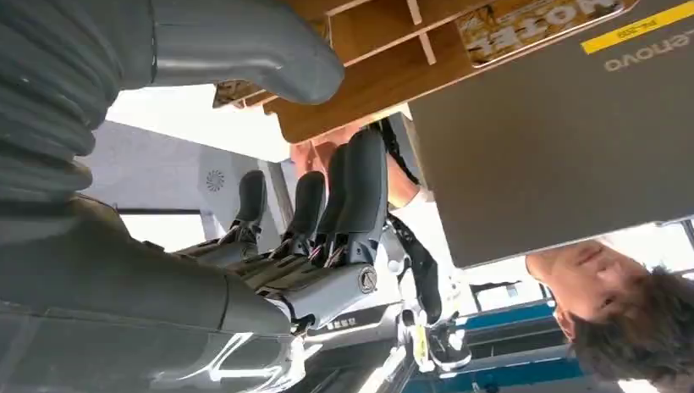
When you look at this photo, can you tell me which of the two, the spot at column 627, row 60 or the spot at column 386, row 35, is positioned farther away from the camera that took it? Tell me briefly.
The spot at column 627, row 60 lies farther out.
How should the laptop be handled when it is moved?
It should be supported firmly from its base and not lifted by its screen.
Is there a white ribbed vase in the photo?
No, there is not.
How far into the scene is the spot at column 498, row 103, counting from the camera? Use mm. Answer in a sentence.
The camera is 309 millimeters from the spot at column 498, row 103.
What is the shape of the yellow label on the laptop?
A long, narrow rectangle.
How far into the scene is the spot near column 537, row 20, counting from the camera? Use mm. Tell me briefly.
155 millimeters from the camera.
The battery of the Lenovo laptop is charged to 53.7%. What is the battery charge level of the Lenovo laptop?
The battery of the Lenovo laptop is charged to 53.7%.
